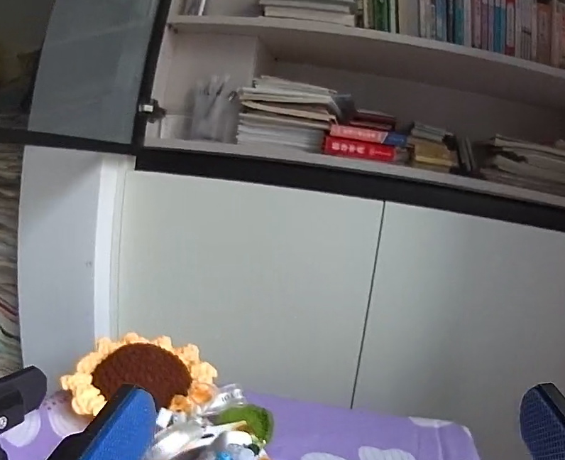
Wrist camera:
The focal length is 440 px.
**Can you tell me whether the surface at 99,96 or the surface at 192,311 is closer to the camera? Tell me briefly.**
Pretty sure it's the surface at 99,96.

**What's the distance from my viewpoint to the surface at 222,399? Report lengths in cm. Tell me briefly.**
It's about 50.7 centimeters away.

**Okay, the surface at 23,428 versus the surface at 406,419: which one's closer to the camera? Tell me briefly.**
Should be the surface at 23,428.

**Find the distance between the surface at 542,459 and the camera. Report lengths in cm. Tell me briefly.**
Around 8.6 centimeters.

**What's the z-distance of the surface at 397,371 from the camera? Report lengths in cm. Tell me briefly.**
Depth: 80.0 centimeters.

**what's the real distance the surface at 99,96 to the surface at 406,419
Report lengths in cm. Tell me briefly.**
Roughly 74.9 centimeters.

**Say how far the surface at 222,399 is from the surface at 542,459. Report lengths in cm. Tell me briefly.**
I'd say 46.9 centimeters.

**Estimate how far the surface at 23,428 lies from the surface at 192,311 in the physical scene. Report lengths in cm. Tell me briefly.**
Approximately 46.1 centimeters.

